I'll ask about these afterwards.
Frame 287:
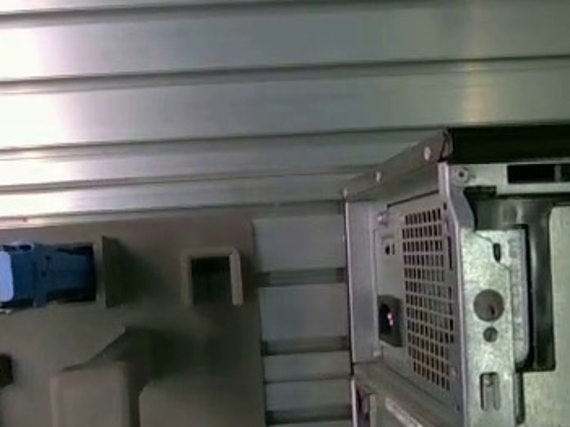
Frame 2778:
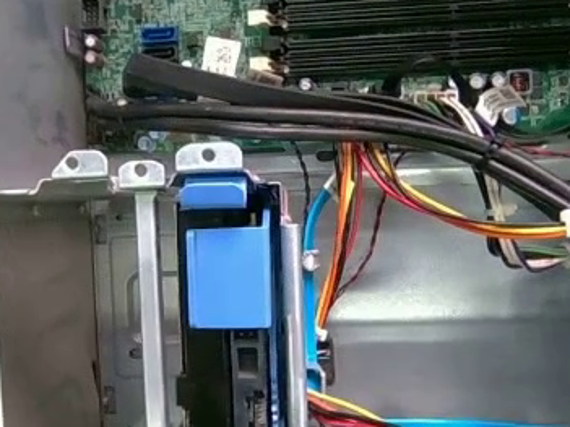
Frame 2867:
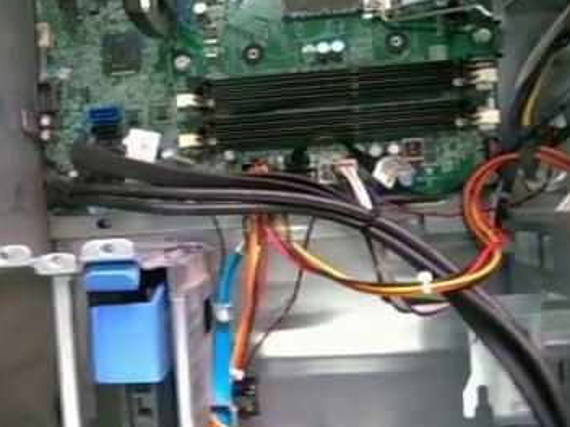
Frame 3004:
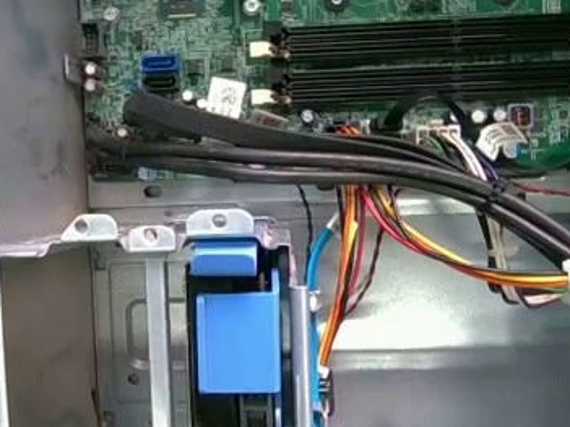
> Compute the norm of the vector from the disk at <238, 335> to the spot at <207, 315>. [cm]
The distance is about 0.9 cm.
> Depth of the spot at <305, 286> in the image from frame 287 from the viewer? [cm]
The spot at <305, 286> in the image from frame 287 sits about 37.2 cm away.
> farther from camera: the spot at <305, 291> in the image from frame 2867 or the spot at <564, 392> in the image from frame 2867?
Farther: the spot at <305, 291> in the image from frame 2867
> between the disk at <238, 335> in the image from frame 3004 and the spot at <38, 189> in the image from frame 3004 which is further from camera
The spot at <38, 189> in the image from frame 3004 is further away.
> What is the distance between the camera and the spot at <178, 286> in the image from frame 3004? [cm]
That's 17.2 cm.
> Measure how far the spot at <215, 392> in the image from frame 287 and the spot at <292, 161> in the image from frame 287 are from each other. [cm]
Around 13.9 cm.
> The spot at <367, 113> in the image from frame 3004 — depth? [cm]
I'd say 29.8 cm.
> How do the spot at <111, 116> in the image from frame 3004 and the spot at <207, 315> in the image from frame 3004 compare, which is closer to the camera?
The spot at <207, 315> in the image from frame 3004 is the nearer one.
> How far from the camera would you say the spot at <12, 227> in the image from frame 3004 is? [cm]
Around 22.7 cm.
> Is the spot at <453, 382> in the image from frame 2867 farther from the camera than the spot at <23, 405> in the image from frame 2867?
yes
